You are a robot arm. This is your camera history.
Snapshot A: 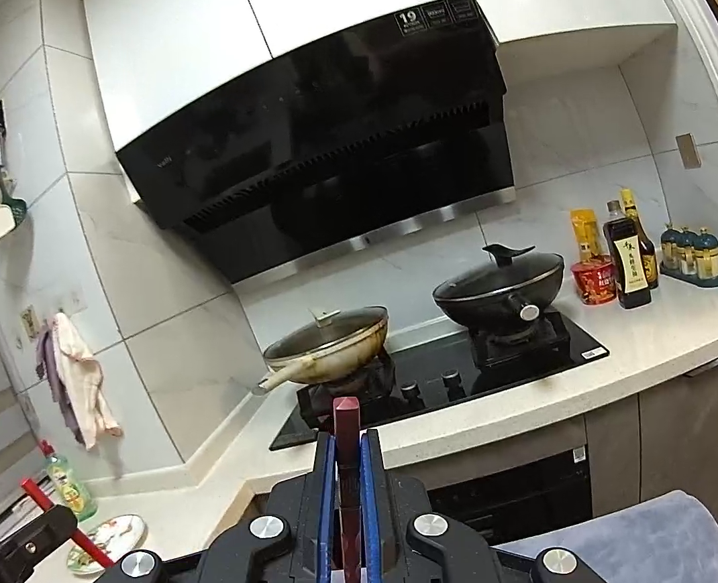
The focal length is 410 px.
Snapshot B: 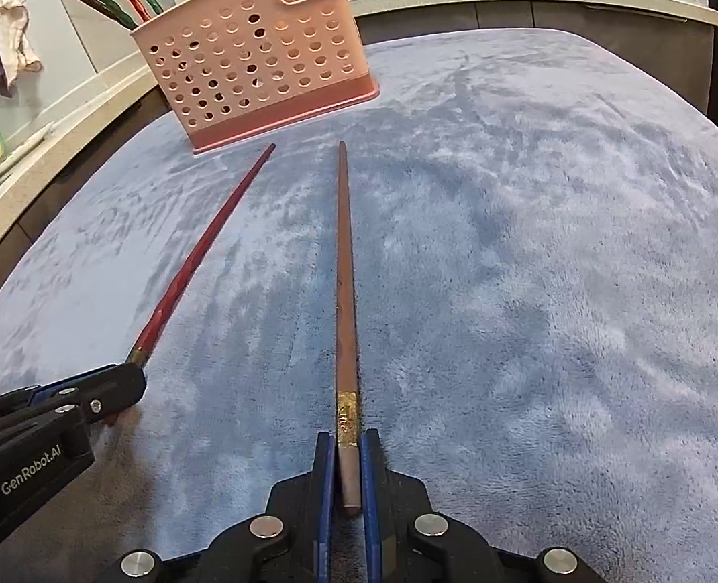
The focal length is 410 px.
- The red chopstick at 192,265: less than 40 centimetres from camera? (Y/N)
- Y
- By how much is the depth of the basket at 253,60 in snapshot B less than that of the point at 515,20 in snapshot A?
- 40.4 centimetres
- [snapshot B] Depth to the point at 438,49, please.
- approx. 42.6 centimetres
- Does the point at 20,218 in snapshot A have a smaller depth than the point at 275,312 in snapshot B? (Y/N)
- N
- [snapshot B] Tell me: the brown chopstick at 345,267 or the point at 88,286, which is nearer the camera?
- the brown chopstick at 345,267
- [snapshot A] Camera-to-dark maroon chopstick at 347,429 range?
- approx. 11.4 centimetres
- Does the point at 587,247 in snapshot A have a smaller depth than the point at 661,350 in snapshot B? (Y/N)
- N
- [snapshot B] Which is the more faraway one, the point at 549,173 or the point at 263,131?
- the point at 263,131
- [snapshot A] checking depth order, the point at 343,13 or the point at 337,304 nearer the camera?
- the point at 343,13
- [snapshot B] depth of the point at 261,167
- approx. 29.1 centimetres
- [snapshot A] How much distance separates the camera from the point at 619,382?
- approx. 62.6 centimetres
